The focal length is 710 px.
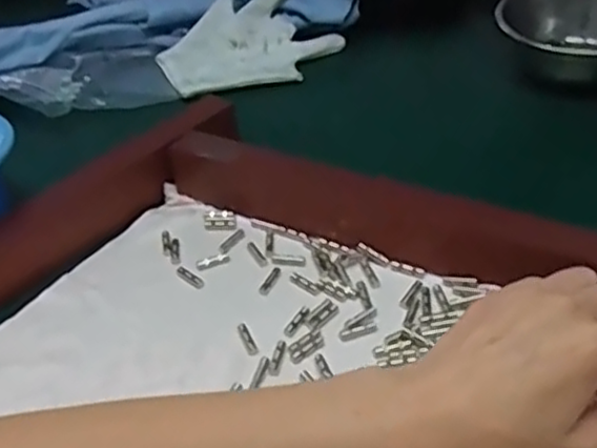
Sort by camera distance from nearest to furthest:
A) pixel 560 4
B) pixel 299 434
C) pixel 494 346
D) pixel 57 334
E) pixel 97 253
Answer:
pixel 299 434 → pixel 494 346 → pixel 57 334 → pixel 97 253 → pixel 560 4

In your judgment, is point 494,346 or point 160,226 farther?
point 160,226

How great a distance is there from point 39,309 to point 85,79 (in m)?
0.244

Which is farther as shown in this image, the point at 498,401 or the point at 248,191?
the point at 248,191

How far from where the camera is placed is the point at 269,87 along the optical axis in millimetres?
601

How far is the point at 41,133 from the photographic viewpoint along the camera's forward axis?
1.921 ft

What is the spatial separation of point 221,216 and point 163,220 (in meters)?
0.039

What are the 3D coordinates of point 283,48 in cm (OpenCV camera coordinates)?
(-1.4, -15.6, 63.2)

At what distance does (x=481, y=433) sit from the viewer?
0.262 metres

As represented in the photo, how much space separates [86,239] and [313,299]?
156 mm

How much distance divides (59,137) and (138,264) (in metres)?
0.201

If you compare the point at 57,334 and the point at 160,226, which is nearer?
the point at 57,334

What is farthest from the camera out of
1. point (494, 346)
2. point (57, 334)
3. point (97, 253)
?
point (97, 253)

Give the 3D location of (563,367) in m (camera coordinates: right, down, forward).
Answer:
(0.100, 0.054, 0.269)

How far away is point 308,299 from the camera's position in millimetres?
401

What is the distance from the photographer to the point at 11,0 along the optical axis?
2.642 ft

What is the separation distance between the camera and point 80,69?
23.34 inches

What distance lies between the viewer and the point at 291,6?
631mm

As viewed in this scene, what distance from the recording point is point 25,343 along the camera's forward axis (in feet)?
1.276

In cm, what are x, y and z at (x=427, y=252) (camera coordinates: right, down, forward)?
(7.6, 1.7, 41.8)

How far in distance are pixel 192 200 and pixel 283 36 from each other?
0.218m

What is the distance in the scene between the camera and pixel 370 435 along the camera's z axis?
0.837 ft

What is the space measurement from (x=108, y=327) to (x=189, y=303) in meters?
0.047
